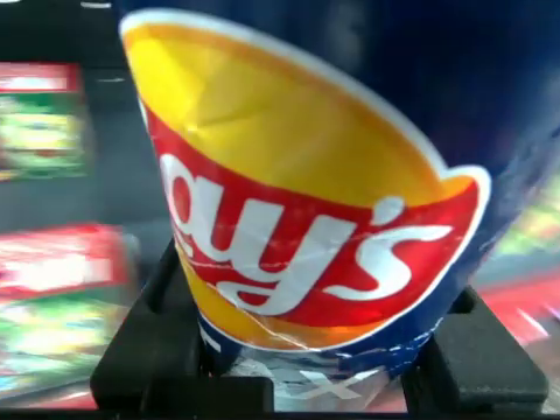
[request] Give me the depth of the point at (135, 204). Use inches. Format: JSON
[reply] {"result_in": 14}
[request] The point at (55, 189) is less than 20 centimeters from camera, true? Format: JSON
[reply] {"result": false}
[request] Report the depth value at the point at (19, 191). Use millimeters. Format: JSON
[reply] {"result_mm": 331}
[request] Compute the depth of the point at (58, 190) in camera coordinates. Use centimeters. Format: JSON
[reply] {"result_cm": 34}
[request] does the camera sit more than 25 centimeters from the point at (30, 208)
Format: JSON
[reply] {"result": true}
